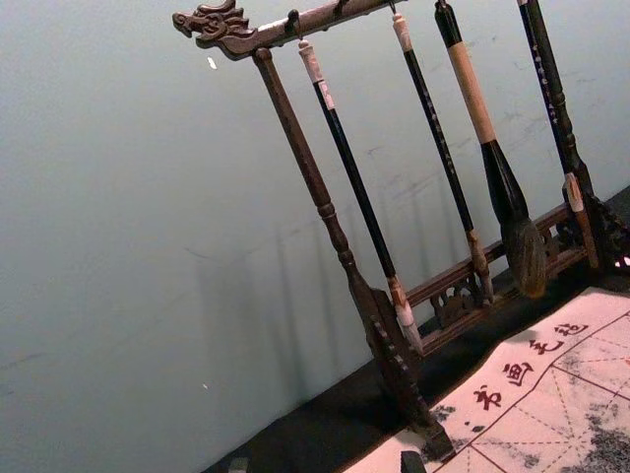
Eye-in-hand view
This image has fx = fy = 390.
What's the camera's distance to the spot at (227, 400)?
[a] 38.6 centimeters [b] 80.8 centimeters [c] 18.4 centimeters
a
Tell me the distance from the viewpoint to the spot at (71, 117).
[a] 32.2 centimeters [b] 46.6 centimeters [c] 97.6 centimeters [d] 67.4 centimeters
a
please estimate depth for the spot at (52, 279)
[a] 33.0 centimeters [b] 19.2 centimeters [c] 11.2 centimeters [d] 6.5 centimeters
a
Say how far the spot at (267, 218) is from the spot at (227, 400).
[a] 31.6 centimeters [b] 11.0 centimeters [c] 6.5 centimeters [d] 18.6 centimeters
d
